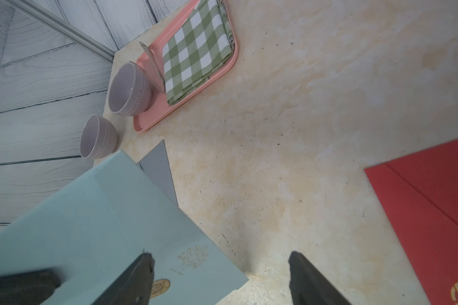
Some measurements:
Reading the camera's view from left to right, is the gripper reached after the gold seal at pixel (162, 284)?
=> Yes
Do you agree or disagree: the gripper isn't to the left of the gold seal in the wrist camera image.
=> Agree
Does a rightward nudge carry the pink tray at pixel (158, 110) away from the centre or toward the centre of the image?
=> Toward the centre
